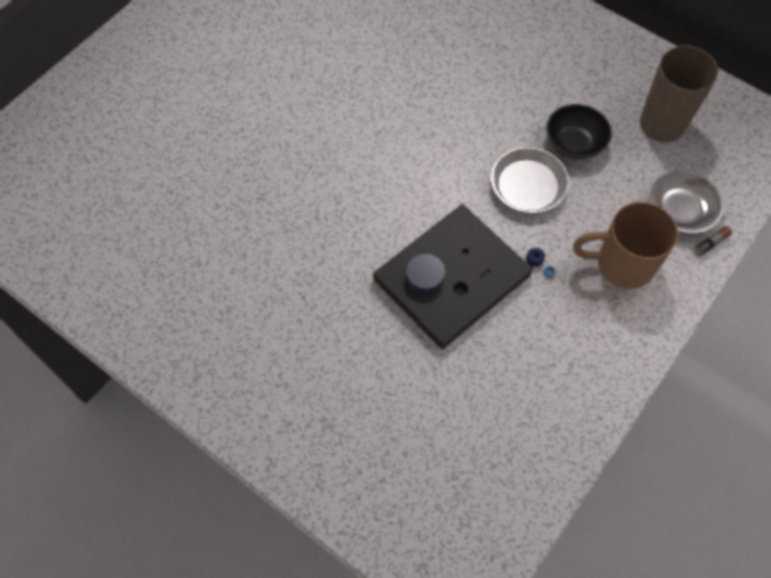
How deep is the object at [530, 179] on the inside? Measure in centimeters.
About 1.3 centimeters.
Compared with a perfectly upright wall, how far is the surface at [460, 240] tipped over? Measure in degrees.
About 90 deg.
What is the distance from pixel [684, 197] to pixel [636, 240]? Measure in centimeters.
About 9.3 centimeters.
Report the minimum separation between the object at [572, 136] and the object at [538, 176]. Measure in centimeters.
About 0.7 centimeters.
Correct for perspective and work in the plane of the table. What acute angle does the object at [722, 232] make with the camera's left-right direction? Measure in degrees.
About 35 deg.
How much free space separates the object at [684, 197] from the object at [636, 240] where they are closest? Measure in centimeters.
About 2.8 centimeters.
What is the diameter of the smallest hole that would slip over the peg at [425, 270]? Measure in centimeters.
About 4.4 centimeters.
